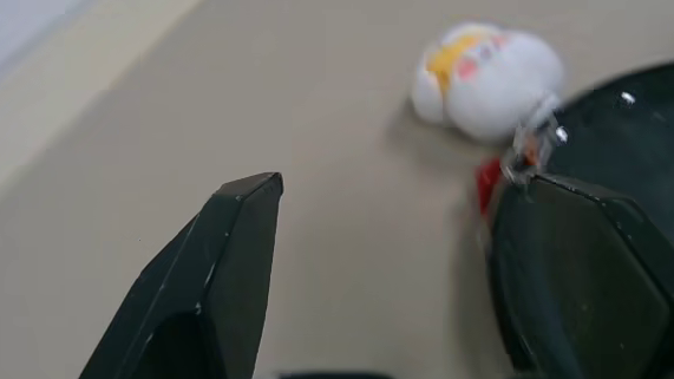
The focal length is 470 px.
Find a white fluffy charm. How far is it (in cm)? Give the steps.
Pixel: (486, 80)
Edge pixels: (419, 65), (559, 100)
Size in the image = √((559 − 419)² + (100 − 65)²) = 144 px
Actual size ≈ 6.4 cm
Depth = focal length × actual size ÷ size in the image = 470 × 6.4 ÷ 144 = 20.9 cm
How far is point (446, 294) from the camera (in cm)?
17.6
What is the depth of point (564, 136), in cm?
19.3
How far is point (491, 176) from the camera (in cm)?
19.0
